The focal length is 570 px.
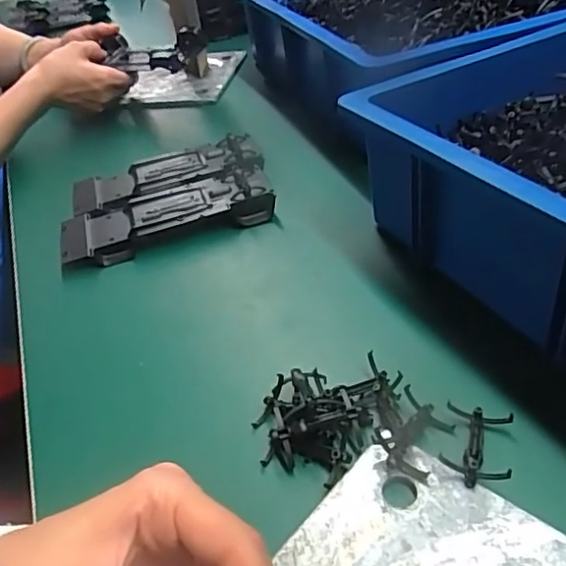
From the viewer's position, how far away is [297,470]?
0.316 meters

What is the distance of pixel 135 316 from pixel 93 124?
43.5 centimetres

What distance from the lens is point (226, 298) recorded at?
0.451m

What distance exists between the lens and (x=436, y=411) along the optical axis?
32.7 cm

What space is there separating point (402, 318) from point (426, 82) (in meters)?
0.200

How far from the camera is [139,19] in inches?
58.11

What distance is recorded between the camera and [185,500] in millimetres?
216

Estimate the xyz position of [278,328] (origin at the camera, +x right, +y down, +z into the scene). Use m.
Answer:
(-0.003, 0.033, 0.410)

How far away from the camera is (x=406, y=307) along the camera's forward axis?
40.4 centimetres

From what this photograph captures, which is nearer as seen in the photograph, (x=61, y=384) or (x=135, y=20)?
(x=61, y=384)

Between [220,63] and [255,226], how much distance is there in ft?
1.558

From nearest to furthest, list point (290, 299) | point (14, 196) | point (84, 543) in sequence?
point (84, 543)
point (290, 299)
point (14, 196)

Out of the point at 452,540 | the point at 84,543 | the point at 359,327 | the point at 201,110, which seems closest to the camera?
the point at 84,543

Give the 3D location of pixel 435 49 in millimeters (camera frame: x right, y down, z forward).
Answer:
(133, -202, 493)

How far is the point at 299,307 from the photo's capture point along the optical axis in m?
0.427

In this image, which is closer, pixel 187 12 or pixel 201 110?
pixel 201 110

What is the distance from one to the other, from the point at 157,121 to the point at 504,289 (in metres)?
0.555

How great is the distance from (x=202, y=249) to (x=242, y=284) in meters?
0.066

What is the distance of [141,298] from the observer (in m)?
0.466

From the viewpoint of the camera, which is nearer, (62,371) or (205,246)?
(62,371)

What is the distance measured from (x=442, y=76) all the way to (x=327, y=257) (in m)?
0.174

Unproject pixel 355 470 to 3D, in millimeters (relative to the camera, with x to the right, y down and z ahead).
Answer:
(39, 101, 306)

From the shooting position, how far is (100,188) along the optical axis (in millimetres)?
591
